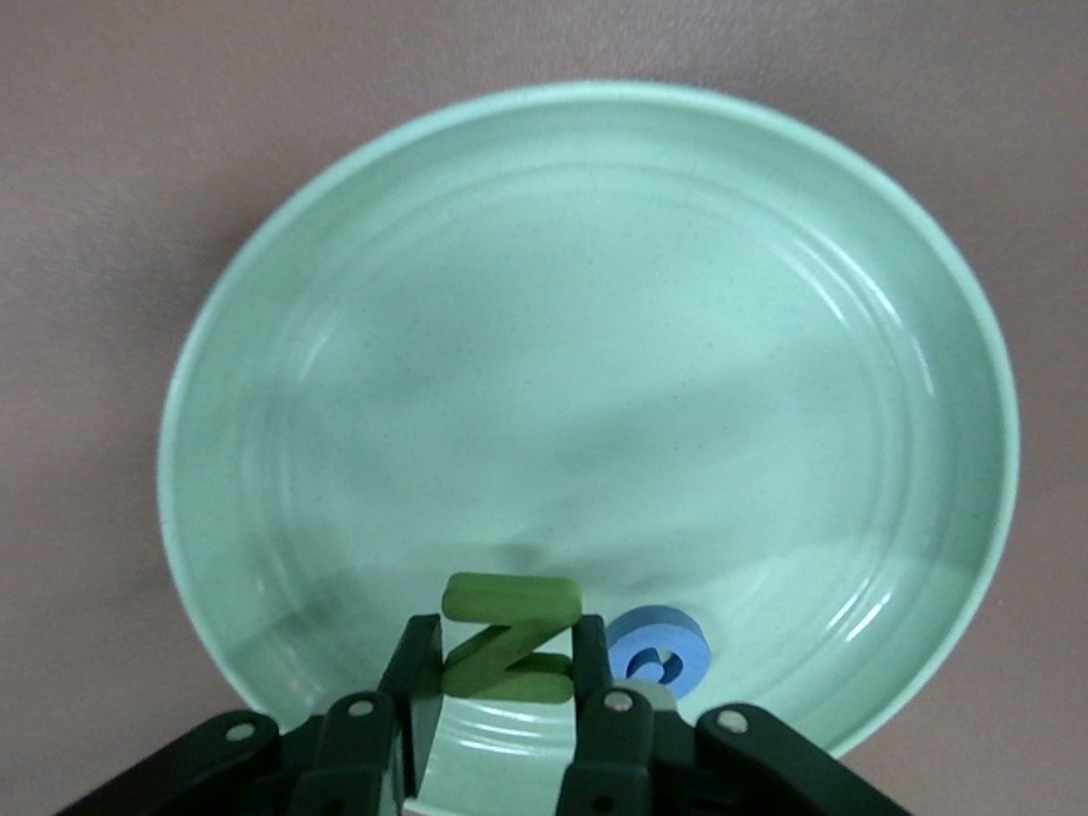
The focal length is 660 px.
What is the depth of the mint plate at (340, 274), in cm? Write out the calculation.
True size: about 18.5 cm
Edge pixels: (168, 390), (1019, 434)
Size in the image = sqrt((1019 - 168)^2 + (434 - 390)^2) = 852 px
Depth = focal length * true size / size in the image = 660 * 18.5 / 852 = 14.3 cm
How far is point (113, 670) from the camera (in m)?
0.196
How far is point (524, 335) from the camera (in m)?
0.160
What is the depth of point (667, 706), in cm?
14.1
